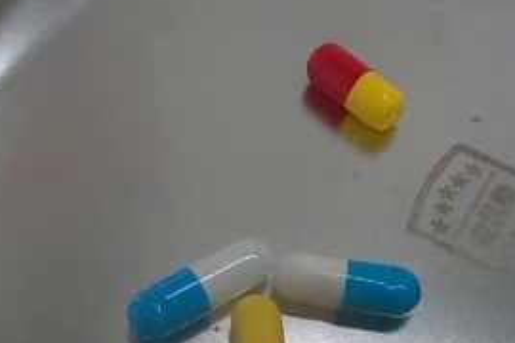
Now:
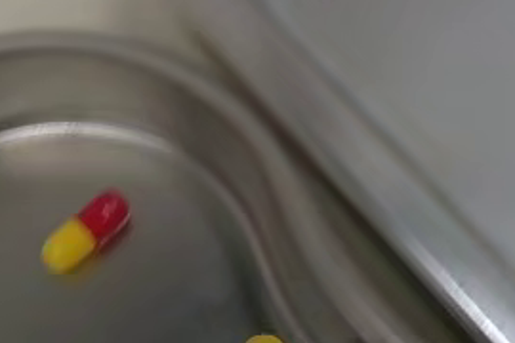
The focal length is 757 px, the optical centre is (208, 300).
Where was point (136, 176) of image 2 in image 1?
out of view
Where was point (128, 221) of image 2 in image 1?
out of view
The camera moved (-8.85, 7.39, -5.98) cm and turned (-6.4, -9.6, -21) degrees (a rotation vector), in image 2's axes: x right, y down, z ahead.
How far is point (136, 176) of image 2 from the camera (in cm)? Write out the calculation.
In image 1: out of view, so can't triangulate
Depth ~ 16.2 cm
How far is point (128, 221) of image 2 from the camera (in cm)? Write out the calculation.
In image 1: out of view, so can't triangulate
Depth ~ 16.0 cm
